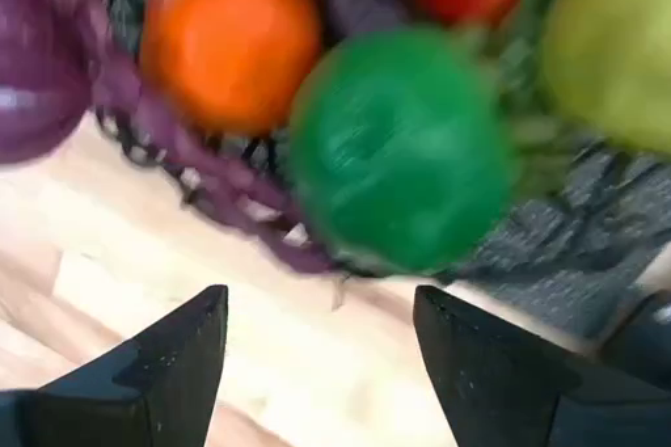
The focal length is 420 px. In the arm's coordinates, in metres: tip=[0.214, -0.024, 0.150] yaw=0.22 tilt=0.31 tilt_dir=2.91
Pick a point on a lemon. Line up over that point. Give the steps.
Lemon: pixel (633, 54)
Where the gripper would land: (377, 200)
Gap right in the picture ≈ 0.079 m
Gap up in the picture ≈ 0.064 m
Picture right, in the arm's axes = (cos(yaw), sin(yaw)) = (cos(0.22), sin(0.22)) = (0.976, 0.218)
Picture up, in the arm's axes = (-sin(yaw), cos(yaw)) = (-0.218, 0.976)
Move = gap right · picture right + gap up · picture up = 0.079 · (0.976, 0.218) + 0.064 · (-0.218, 0.976) = (0.063, 0.080) m
Target = tip + move = (0.214, -0.024) + (0.063, 0.080) = (0.277, 0.056) m
Length of the move = √(0.063² + 0.080²) = 0.102 m
Already lined up (within 0.02 m)? 0.102 ≥ 0.02, so no
